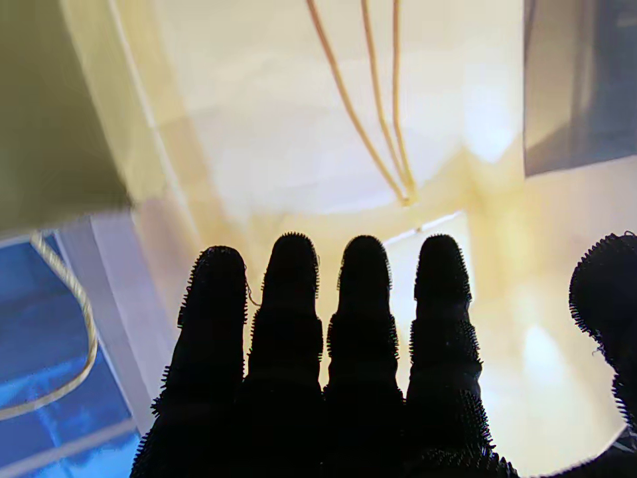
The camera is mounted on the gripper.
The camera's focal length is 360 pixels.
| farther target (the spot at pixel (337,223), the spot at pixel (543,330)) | the spot at pixel (543,330) |
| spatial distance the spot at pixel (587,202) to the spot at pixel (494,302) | 13.3 inches |
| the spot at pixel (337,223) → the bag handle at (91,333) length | 12.5 inches |
